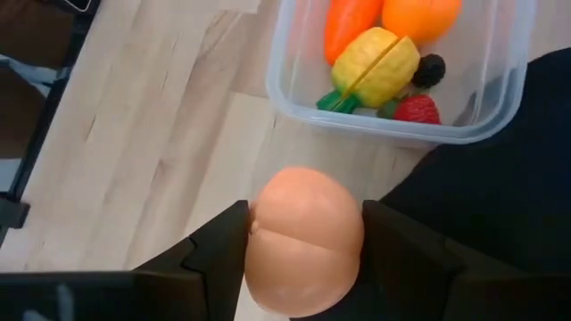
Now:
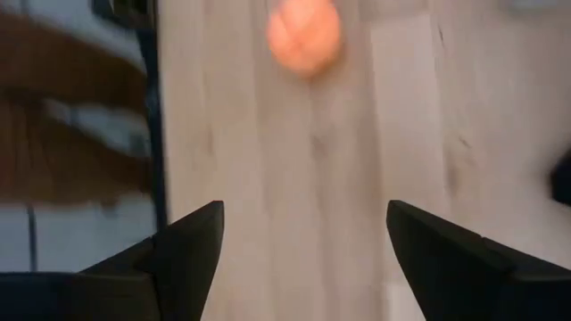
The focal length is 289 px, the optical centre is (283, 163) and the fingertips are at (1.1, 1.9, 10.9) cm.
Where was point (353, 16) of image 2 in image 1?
[223, 83]
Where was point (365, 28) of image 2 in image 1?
[230, 95]
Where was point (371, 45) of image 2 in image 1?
[229, 106]
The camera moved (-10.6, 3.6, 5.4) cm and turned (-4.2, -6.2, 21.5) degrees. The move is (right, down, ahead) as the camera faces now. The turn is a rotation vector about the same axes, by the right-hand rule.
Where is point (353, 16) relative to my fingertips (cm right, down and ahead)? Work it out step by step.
Match in image 1: (223, 83)
Lens distortion: small
Corrected for the turn = (223, 83) rotated by (4.2, 6.2, -21.5) degrees = (225, 84)
Parallax in x = 225 - 353 = -128 px
Pixels from centre = 225 - 283 = -58 px
Depth = (focal length * move right - pixels from centre * move ahead) / parallax = (289 * (-10.6) - (-58) * 5.4) / (-128) = (-3063.4 - (-313.2)) / (-128) = -2750.2 / (-128) = 21.5 cm
Right of the camera = (x - centre x) * depth / focal length = (353 - 283) * 21.5 / 289 = 5.2 cm
Down from the camera = (y - centre y) * depth / focal length = (16 - 163) * 21.5 / 289 = -10.9 cm
Offset = (right, down, depth) - fingertips = (5.2, -10.9, 21.5) - (1.1, 1.9, 10.9) = (4.1, -12.8, 10.6) cm
Would closing now pinch that exact spot? no
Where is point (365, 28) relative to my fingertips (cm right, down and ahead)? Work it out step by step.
Match in image 1: (230, 95)
Lens distortion: small
Corrected for the turn = (230, 95) rotated by (4.2, 6.2, -21.5) degrees = (235, 93)
Parallax in x = 235 - 365 = -130 px
Pixels from centre = 235 - 283 = -48 px
Depth = (focal length * move right - pixels from centre * move ahead) / parallax = (289 * (-10.6) - (-48) * 5.4) / (-130) = (-3063.4 - (-259.2)) / (-130) = -2804.2 / (-130) = 21.6 cm
Right of the camera = (x - centre x) * depth / focal length = (365 - 283) * 21.6 / 289 = 6.1 cm
Down from the camera = (y - centre y) * depth / focal length = (28 - 163) * 21.6 / 289 = -10.1 cm
Offset = (right, down, depth) - fingertips = (6.1, -10.1, 21.6) - (1.1, 1.9, 10.9) = (5.0, -12.0, 10.7) cm
Would closing now pinch that exact spot? no
